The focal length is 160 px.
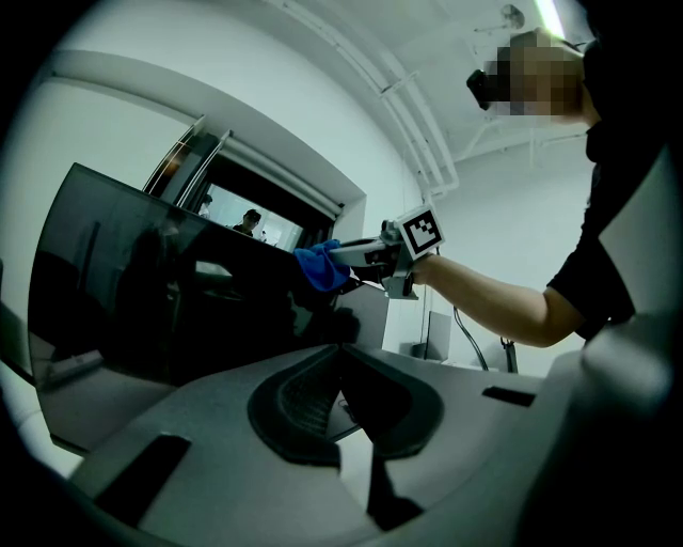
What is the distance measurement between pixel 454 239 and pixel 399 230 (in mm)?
1930

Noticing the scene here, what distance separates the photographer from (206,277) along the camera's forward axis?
0.491 ft

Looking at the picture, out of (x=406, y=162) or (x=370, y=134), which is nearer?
(x=370, y=134)

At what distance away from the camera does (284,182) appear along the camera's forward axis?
71.2cm

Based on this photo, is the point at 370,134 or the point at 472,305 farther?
the point at 370,134

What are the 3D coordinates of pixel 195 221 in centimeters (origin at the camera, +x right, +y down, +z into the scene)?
(-16.3, -5.3, 14.3)

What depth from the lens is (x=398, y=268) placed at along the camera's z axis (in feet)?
0.790

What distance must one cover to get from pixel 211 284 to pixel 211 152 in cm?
76.2

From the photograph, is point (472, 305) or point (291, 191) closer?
point (472, 305)

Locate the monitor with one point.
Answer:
(149, 299)

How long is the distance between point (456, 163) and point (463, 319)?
2.168 metres

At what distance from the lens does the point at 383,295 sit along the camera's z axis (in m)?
0.386

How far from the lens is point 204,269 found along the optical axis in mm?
149

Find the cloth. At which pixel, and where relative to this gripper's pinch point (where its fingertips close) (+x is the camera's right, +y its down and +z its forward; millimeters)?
(321, 266), offset (-36, -56, 140)

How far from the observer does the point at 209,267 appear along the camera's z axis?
0.153m

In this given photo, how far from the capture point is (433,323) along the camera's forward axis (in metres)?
0.836

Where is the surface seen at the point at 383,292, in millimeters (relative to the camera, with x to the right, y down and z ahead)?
(109, 60, 387)

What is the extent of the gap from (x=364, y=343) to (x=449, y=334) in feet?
4.114

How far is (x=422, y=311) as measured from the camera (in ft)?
4.406
